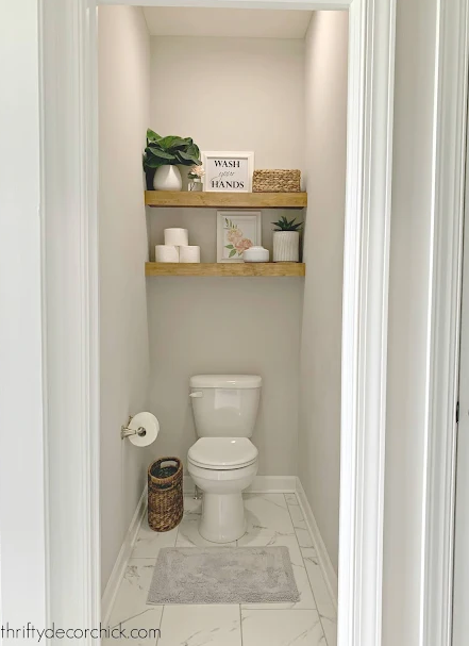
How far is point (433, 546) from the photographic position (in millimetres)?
1285

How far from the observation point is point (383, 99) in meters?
1.21

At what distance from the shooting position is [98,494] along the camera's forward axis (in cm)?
131

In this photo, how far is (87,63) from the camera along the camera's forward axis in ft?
4.00

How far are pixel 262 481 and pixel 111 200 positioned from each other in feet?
6.39

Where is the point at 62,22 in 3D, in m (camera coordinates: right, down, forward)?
(-0.41, -0.72, 1.19)

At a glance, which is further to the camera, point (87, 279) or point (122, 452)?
point (122, 452)

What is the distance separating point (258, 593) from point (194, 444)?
0.90 m

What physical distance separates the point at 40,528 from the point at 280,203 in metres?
2.09

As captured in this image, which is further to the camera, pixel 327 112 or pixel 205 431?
pixel 205 431

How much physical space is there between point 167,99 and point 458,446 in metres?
2.48

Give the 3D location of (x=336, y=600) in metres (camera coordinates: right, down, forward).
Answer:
(0.41, 1.12, 2.02)

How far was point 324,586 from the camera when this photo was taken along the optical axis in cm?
214

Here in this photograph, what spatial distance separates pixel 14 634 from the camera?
1217 mm

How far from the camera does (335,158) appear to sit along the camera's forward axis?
2109 millimetres

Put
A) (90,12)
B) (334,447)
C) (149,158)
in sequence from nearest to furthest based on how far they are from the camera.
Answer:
(90,12) → (334,447) → (149,158)

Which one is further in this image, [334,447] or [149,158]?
[149,158]

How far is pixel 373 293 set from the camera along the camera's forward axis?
125 cm

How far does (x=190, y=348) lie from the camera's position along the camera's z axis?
3.01 metres

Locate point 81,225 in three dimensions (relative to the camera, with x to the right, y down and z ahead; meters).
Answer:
(-0.38, -0.24, 1.24)

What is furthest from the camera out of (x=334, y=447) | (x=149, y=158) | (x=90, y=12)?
(x=149, y=158)

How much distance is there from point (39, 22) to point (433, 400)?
4.31 feet

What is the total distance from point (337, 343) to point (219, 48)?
196 cm
